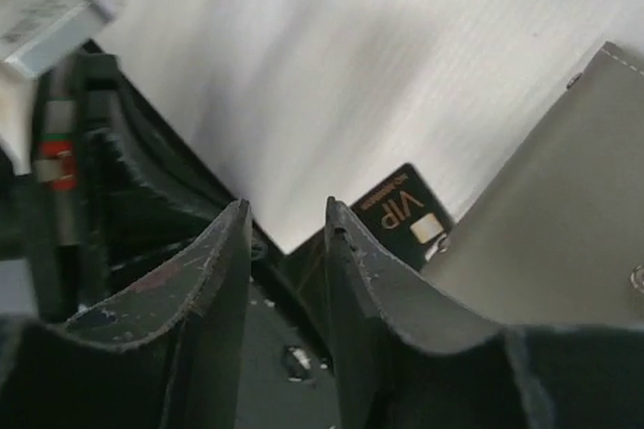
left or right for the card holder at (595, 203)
Right!

